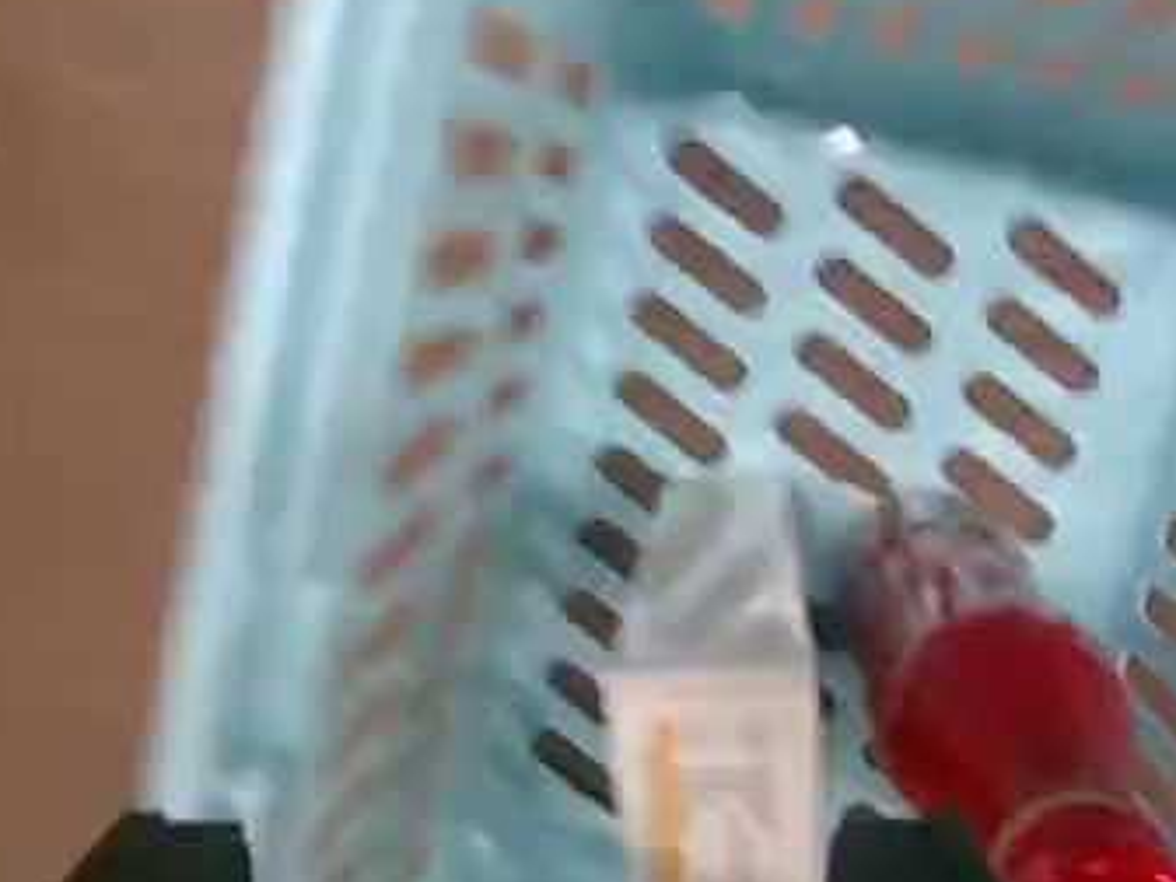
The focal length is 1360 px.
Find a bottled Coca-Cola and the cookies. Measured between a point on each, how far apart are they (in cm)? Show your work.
Bottled Coca-Cola: pixel (1006, 733), depth ≈ 24.6 cm
Cookies: pixel (719, 820), depth ≈ 23.1 cm
Offset across the image ≈ 5.4 cm
Depth offset = 24.6 - 23.1 = 1.5 cm
Straight-line distance = sqrt(offset across the image^2 + depth offset^2) = sqrt(5.4^2 + 1.5^2) = 5.6 cm
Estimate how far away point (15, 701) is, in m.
0.411
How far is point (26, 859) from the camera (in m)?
0.421
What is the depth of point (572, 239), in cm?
36.2
